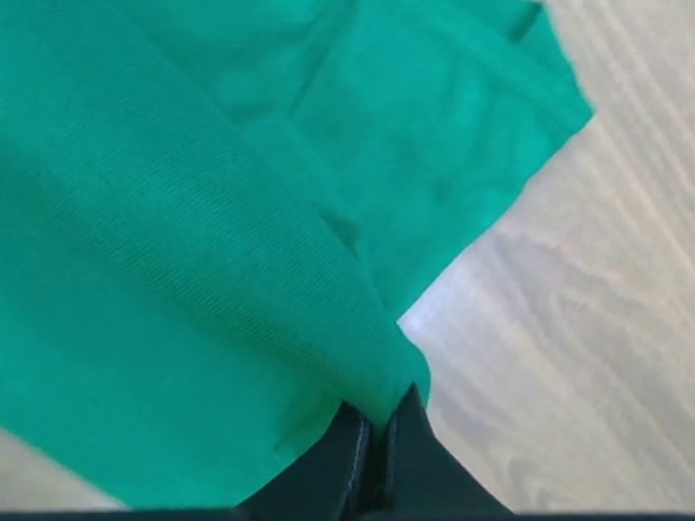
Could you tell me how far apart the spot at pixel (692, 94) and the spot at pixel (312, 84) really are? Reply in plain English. Somewhere around 15.3cm.
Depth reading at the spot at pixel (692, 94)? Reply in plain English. The camera is 25.5cm from the spot at pixel (692, 94).
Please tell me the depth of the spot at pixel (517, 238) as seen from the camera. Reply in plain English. I'd say 25.4cm.
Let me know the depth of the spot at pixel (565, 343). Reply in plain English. That's 26.5cm.
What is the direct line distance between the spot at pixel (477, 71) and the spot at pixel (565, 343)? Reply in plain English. Straight line: 11.6cm.
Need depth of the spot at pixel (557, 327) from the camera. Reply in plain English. 26.3cm or so.
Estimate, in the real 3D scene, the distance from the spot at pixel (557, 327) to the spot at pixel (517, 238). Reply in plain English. Around 4.3cm.
